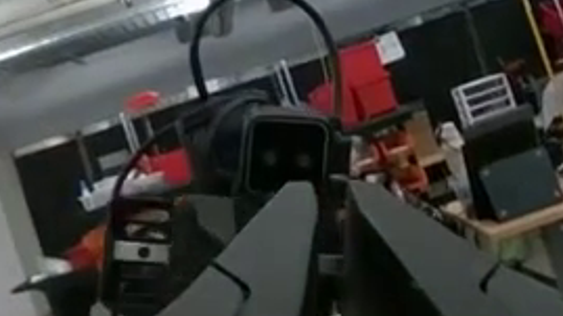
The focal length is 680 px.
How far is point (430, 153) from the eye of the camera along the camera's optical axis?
251.3 cm

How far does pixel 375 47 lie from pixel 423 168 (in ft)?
1.59

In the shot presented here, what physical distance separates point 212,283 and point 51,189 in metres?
4.91

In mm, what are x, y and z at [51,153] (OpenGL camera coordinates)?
(-1636, 35, -4753)

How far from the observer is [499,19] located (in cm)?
501.1

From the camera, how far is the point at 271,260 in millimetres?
76

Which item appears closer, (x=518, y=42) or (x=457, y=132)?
(x=457, y=132)

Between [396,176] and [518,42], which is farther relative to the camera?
[518,42]

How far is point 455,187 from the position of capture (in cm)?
247.6

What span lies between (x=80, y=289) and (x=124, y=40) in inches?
80.98

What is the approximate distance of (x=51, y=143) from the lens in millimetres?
4751

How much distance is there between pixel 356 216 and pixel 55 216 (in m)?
4.86

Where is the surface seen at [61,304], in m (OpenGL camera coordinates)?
(-1.238, -0.816, -3.841)

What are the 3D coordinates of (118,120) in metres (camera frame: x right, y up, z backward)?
(-1.197, 0.282, -4.899)

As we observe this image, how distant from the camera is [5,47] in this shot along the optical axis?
4.71 metres

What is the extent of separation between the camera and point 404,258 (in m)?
0.08

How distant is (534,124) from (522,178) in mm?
196

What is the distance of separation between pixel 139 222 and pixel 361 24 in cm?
485.8

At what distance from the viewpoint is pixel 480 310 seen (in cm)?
6.6

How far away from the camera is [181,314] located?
65 mm
